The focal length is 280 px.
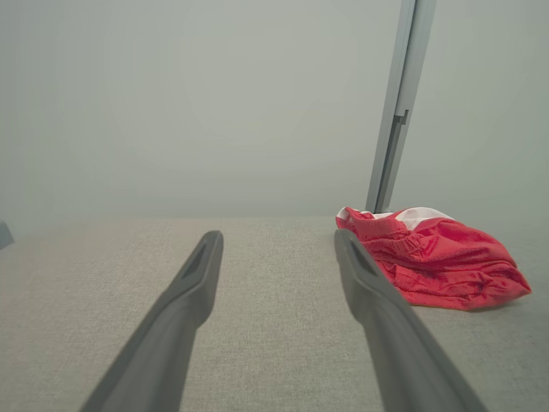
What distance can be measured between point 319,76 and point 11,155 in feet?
2.311

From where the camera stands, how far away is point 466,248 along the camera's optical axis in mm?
268

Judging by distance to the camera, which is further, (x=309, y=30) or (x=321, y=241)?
(x=309, y=30)

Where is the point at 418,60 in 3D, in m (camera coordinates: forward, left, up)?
(0.615, -0.326, 0.330)

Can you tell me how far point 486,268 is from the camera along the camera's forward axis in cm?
26.7

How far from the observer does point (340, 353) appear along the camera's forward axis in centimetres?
22.1

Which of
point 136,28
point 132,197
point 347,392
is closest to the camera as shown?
point 347,392

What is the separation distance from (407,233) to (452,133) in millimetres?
547

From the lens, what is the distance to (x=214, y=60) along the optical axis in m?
0.579

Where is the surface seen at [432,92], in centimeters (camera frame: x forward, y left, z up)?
(64.3, -37.3, 26.7)

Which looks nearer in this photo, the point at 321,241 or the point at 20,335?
the point at 20,335

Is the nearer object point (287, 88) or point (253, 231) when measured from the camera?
point (253, 231)

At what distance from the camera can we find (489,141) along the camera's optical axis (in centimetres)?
69.3

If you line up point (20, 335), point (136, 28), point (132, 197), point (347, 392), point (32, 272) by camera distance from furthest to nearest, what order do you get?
point (132, 197) → point (136, 28) → point (32, 272) → point (20, 335) → point (347, 392)

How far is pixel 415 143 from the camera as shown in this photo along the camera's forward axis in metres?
0.697

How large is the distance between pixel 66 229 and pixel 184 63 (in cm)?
38.3

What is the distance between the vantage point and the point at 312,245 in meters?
0.364

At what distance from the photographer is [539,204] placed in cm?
77.1

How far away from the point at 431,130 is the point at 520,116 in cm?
23.0

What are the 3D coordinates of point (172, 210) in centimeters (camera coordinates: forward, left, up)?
(71.5, 25.4, -1.1)

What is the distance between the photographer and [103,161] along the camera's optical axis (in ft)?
2.127

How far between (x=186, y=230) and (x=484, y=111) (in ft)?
2.427

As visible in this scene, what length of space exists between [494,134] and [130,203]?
0.927 meters
